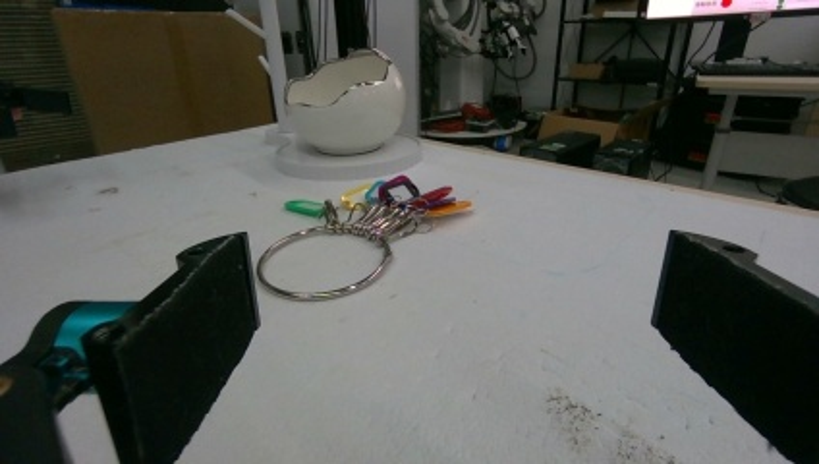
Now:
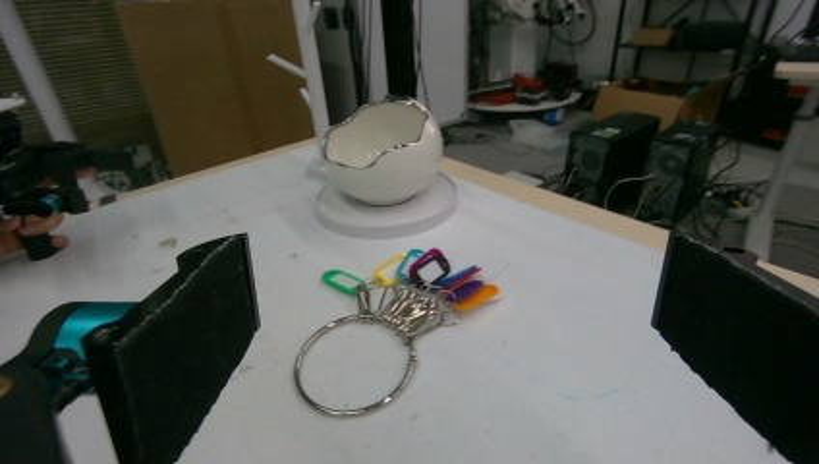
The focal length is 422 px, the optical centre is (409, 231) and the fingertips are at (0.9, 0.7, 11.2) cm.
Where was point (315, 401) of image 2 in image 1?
[282, 288]
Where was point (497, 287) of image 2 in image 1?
[470, 202]
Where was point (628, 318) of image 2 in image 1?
[601, 220]
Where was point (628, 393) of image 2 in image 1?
[612, 268]
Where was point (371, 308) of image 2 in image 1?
[340, 220]
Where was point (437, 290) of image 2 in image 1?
[408, 204]
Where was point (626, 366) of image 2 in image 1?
[606, 251]
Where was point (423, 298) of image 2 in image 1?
[395, 210]
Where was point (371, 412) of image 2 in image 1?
[346, 295]
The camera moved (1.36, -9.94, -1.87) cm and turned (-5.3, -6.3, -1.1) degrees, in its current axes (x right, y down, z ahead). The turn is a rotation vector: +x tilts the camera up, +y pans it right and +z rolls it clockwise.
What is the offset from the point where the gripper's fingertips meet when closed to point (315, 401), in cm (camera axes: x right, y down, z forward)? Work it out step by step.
Match in image 1: (282, 288)
Lens distortion: small
Without the rotation = (282, 288) rotated by (5.3, 6.3, 1.1) degrees = (331, 246)
Parallax in y = 246 - 401 = -155 px
Pixels from centre = 246 - 231 = 15 px
Depth = (focal length * move down - pixels from centre * move ahead) / parallax = (422 * (-9.94) - 15 * (-1.87)) / (-155) = (-4194.68 - (-28.05)) / (-155) = -4166.63 / (-155) = 26.9 cm
Right of the camera = (x - centre x) * depth / focal length = (315 - 409) * 26.9 / 422 = -6.0 cm
Down from the camera = (y - centre y) * depth / focal length = (401 - 231) * 26.9 / 422 = 10.8 cm
Offset = (right, down, depth) - fingertips = (-6.0, 10.8, 26.9) - (0.9, 0.7, 11.2) = (-6.9, 10.1, 15.7) cm
Would the fingertips close on that exact spot? no
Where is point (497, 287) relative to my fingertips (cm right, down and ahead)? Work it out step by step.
Match in image 1: (470, 202)
Lens distortion: small
Without the rotation = (470, 202) rotated by (5.3, 6.3, 1.1) degrees = (520, 163)
Parallax in y = 163 - 287 = -124 px
Pixels from centre = 163 - 231 = -68 px
Depth = (focal length * move down - pixels from centre * move ahead) / parallax = (422 * (-9.94) - (-68) * (-1.87)) / (-124) = (-4194.68 - 127.16) / (-124) = -4321.84 / (-124) = 34.9 cm
Right of the camera = (x - centre x) * depth / focal length = (497 - 409) * 34.9 / 422 = 7.3 cm
Down from the camera = (y - centre y) * depth / focal length = (287 - 231) * 34.9 / 422 = 4.6 cm
Offset = (right, down, depth) - fingertips = (7.3, 4.6, 34.9) - (0.9, 0.7, 11.2) = (6.4, 3.9, 23.7) cm
Would the fingertips close on that exact spot? no
